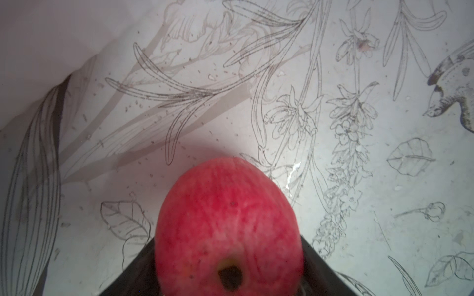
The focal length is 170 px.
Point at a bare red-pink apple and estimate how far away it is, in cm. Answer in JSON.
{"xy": [227, 239], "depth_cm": 6.1}
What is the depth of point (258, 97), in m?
0.131
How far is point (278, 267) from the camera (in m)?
0.062
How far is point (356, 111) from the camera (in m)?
0.142
